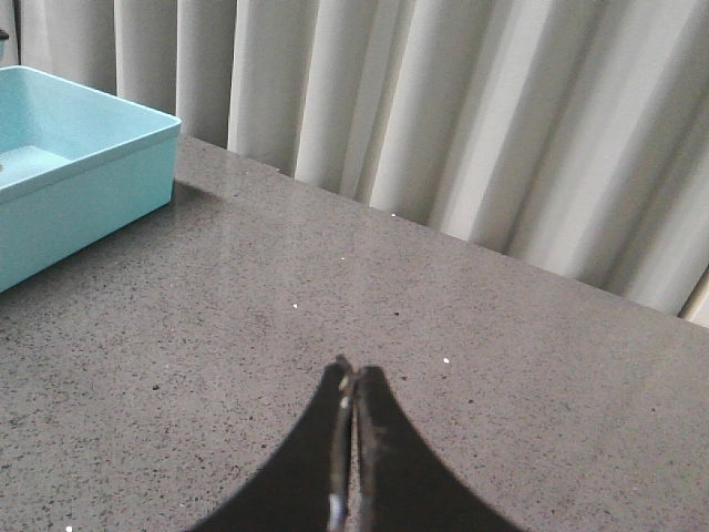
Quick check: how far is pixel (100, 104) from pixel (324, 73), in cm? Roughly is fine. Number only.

27

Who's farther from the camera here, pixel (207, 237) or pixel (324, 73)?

pixel (324, 73)

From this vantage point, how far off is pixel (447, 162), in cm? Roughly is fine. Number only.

73

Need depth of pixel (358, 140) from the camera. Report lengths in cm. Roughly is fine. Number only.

76

